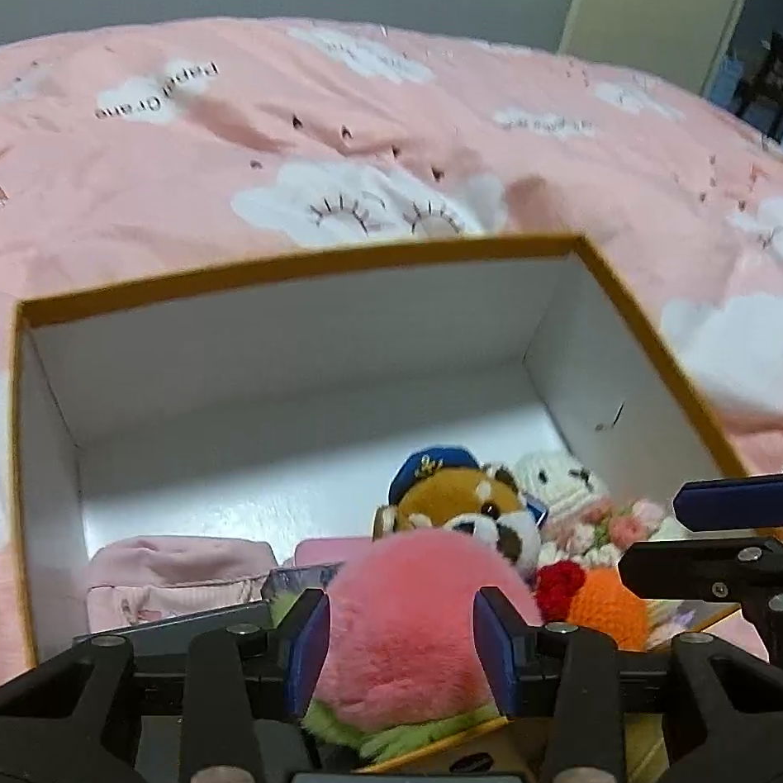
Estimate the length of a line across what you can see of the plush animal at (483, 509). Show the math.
True size ≈ 7.1 cm
Edges: (391, 486), (537, 523)
Size in the image = sqrt((537 - 391)^2 + (523 - 486)^2) = 151 px
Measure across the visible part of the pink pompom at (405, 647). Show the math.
True size ≈ 7.7 cm
Edges: (354, 725), (477, 541)
Size in the image = sqrt((477 - 354)^2 + (725 - 541)^2) = 221 px
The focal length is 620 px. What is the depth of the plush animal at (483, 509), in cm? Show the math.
Distance = focal length * true size / size in the image = 620 * 7.1 / 151 = 29.2 cm
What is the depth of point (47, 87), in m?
0.613
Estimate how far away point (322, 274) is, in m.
0.286
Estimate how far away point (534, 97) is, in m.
0.899
